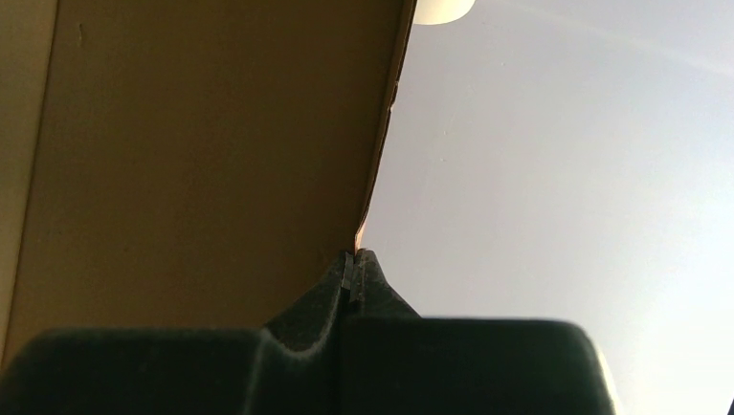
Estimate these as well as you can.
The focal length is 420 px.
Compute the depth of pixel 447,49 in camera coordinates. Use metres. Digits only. 0.593
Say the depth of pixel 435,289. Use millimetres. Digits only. 676
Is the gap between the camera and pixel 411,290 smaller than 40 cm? No
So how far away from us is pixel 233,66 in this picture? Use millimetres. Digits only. 163
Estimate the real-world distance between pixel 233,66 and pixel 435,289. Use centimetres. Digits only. 57.0
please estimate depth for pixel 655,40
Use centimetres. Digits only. 59.1
